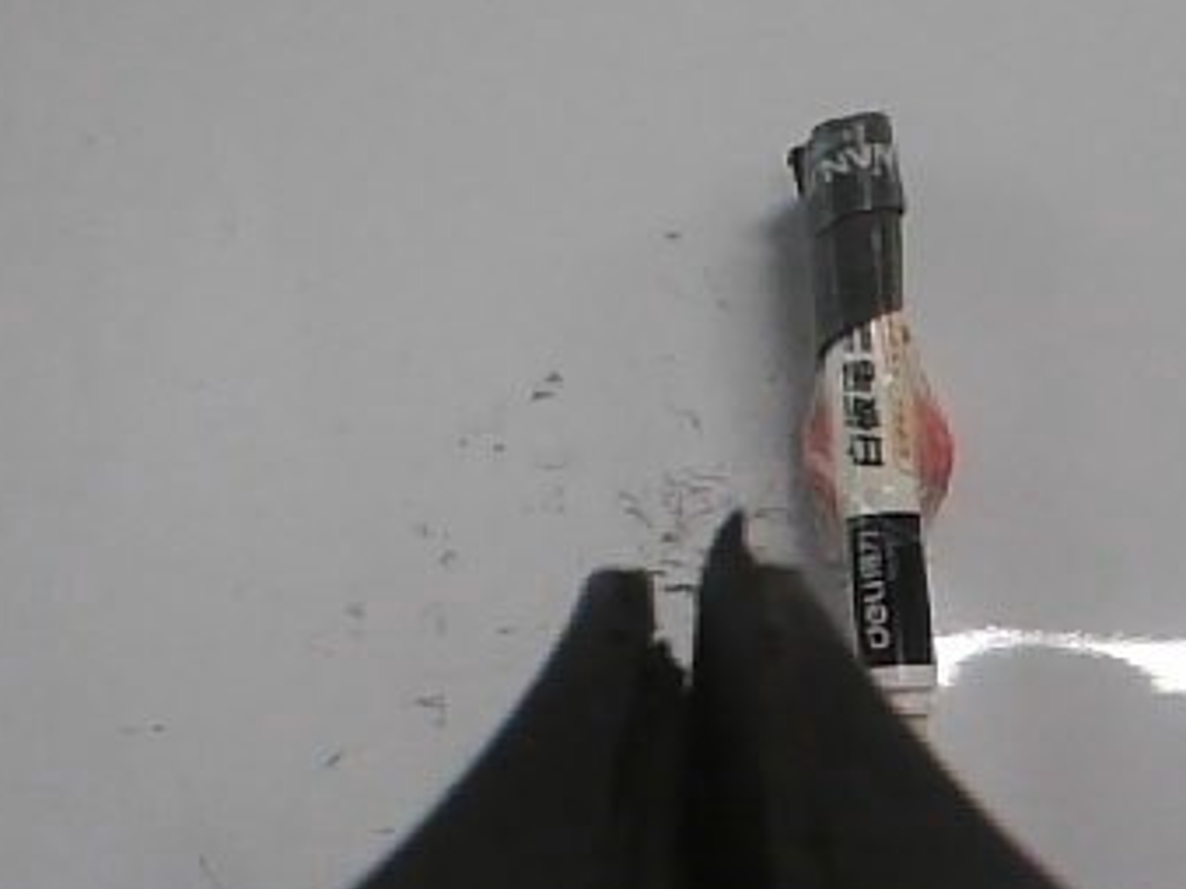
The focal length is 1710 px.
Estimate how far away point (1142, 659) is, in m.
0.334
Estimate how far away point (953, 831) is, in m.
0.086
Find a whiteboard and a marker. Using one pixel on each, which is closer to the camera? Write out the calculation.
Whiteboard: pixel (113, 68), depth ≈ 37.5 cm
Marker: pixel (869, 414), depth ≈ 32.3 cm
Compare the depths: 32.3 < 37.5
Answer: marker
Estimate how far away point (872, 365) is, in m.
0.325
